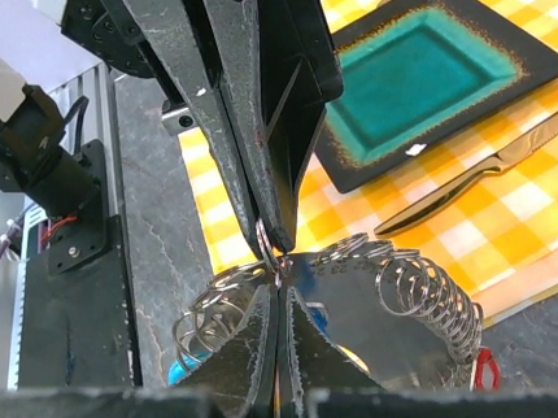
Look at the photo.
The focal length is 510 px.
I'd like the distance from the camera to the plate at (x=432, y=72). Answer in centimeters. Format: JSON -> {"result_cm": 46.3}
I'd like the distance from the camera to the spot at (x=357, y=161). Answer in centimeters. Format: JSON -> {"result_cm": 42.5}
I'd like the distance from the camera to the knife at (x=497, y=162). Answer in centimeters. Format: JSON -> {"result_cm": 38.3}
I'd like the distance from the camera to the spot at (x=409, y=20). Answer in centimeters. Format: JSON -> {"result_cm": 51.7}
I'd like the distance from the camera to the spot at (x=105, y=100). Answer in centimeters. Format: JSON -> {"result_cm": 71.4}
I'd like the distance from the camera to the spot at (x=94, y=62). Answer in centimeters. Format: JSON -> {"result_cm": 79.8}
